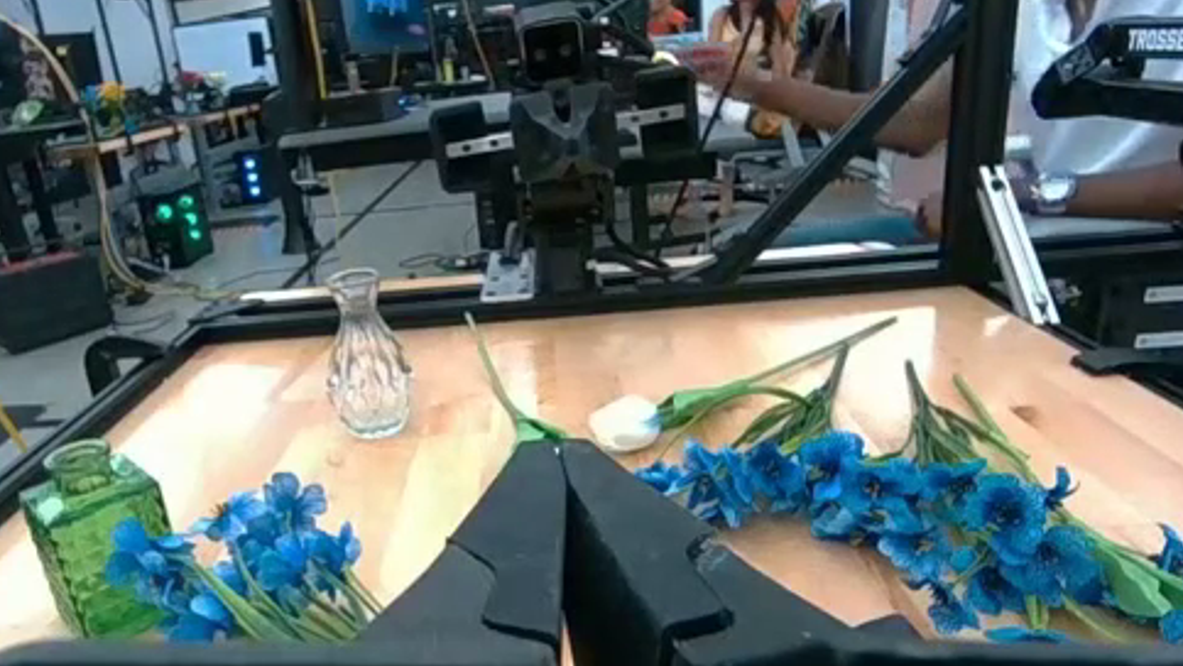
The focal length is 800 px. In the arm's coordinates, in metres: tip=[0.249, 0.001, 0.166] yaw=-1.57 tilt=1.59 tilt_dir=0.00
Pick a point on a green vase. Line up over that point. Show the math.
Green vase: pixel (99, 493)
Spot straight below the gripper: below the picture
Offset right in the picture ≈ -0.203 m
Offset up in the picture ≈ 0.228 m
Picture right, in the arm's axes = (cos(yaw), sin(yaw)) = (cos(-1.57), sin(-1.57)) = (0.001, -1.000)
Picture up, in the arm's axes = (-sin(yaw), cos(yaw)) = (1.000, 0.001)
Move = offset right × picture right + offset up × picture up = -0.203 × (0.001, -1.000) + 0.228 × (1.000, 0.001) = (0.228, 0.203) m
Target = tip + move = (0.249, 0.001) + (0.228, 0.203) = (0.477, 0.204) m
Length of the move = √(0.228² + 0.203²) = 0.305 m
Lined up before moving (within 0.02 m)? 0.305 ≥ 0.02, so no
